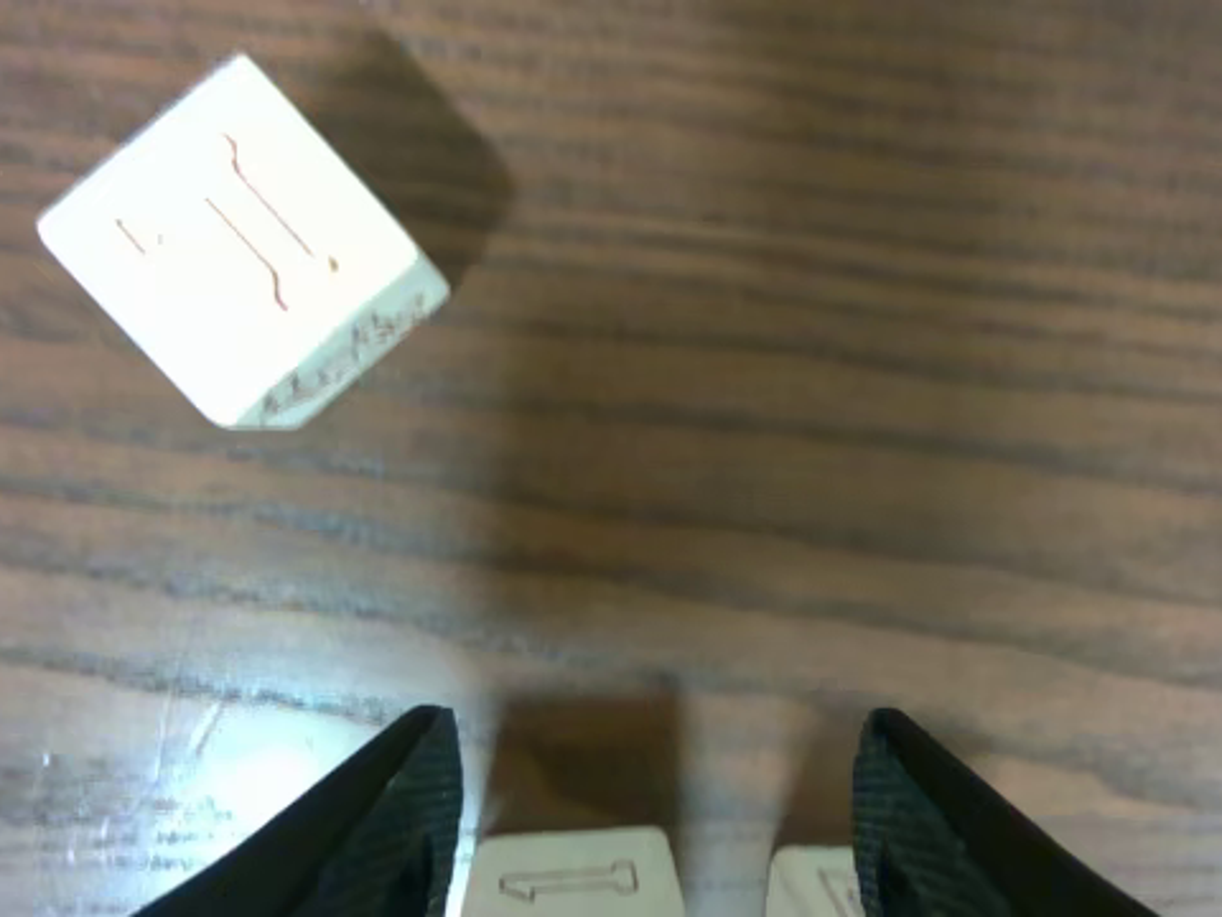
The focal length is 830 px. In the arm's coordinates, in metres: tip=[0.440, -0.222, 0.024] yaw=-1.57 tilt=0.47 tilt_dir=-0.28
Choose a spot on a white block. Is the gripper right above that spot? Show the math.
White block: at (579, 874)
Where the gripper would land: (615, 678)
Error right in the image ≈ -0.006 m
Error up in the image ≈ -0.024 m
Image right, in the arm's axes = (cos(yaw), sin(yaw)) = (cos(-1.57), sin(-1.57)) = (0.001, -1.000)
Image up, in the arm's axes = (-sin(yaw), cos(yaw)) = (1.000, 0.001)
Move = error right × image right + error up × image up = -0.006 × (0.001, -1.000) + (-0.024) × (1.000, 0.001) = (-0.024, 0.006) m
New position = tip + move = (0.440, -0.222) + (-0.024, 0.006) = (0.416, -0.216) m
Length of the move = √((-0.024)² + 0.006²) = 0.025 m
Lined up (within 0.02 m)? 0.025 ≥ 0.02, so no
